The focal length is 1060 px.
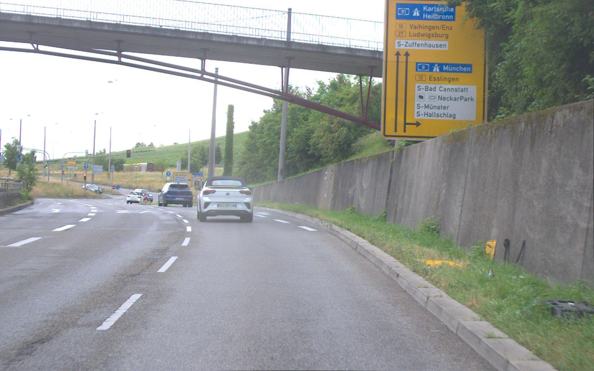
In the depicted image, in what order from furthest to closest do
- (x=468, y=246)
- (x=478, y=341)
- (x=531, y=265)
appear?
(x=468, y=246) > (x=531, y=265) > (x=478, y=341)

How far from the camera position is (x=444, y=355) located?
9131mm

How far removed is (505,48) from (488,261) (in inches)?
494

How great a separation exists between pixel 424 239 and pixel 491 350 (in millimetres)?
11891

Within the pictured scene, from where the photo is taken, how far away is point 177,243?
76.2ft

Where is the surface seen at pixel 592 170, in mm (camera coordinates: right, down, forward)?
(3326, -126, 11841)

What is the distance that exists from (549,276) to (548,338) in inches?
174

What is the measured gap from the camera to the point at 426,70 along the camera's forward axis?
2737 centimetres

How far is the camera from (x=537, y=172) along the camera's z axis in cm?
1438

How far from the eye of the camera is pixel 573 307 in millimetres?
9618

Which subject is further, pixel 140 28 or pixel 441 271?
pixel 140 28

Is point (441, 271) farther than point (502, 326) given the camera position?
Yes

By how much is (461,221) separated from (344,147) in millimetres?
33265

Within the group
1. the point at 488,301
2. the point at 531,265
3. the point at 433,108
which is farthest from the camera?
the point at 433,108

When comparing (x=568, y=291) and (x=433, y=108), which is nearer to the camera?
(x=568, y=291)

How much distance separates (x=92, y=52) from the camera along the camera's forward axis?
42.3 m

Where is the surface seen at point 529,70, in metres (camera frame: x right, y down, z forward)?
(5.19, -2.44, 23.42)

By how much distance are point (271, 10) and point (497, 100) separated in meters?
17.0

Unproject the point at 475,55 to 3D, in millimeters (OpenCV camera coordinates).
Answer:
(4667, -3232, 27357)

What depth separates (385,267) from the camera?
705 inches

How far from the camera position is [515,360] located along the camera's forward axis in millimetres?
8160

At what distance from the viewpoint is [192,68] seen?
4303cm

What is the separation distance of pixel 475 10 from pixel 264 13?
16278mm
